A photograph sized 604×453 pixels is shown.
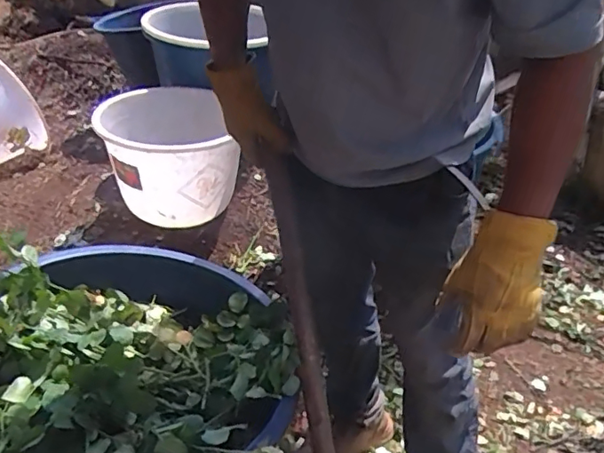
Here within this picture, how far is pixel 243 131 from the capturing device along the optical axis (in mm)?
875

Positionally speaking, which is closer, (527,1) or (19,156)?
(527,1)

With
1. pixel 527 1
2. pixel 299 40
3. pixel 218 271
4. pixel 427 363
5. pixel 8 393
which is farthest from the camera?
pixel 218 271

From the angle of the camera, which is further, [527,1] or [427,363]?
[427,363]

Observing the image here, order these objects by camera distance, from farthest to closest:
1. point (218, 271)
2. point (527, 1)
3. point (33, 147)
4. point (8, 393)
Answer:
point (33, 147)
point (218, 271)
point (8, 393)
point (527, 1)

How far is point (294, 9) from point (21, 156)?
6.453 feet

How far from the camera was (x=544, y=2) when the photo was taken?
0.640 m

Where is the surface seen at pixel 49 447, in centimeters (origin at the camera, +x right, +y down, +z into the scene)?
(-37.4, 32.7, 79.7)

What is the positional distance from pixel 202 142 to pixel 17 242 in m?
0.742

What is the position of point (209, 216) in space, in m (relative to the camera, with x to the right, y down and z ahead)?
(-0.315, -0.035, 1.830)

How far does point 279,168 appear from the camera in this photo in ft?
2.933

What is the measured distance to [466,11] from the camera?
61.7 centimetres

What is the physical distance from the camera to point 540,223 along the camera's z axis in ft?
2.132

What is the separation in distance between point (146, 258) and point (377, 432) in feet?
2.219

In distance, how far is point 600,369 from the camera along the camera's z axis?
145.8 cm

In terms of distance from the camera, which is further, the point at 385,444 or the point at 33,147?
the point at 33,147

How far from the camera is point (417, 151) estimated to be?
783 mm

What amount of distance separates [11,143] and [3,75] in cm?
26.3

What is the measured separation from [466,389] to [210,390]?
469 mm

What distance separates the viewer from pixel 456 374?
962mm

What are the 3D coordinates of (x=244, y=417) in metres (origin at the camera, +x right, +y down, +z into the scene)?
(-0.098, 0.325, 0.920)

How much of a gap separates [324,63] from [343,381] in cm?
71.2

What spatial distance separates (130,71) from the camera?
2110 mm
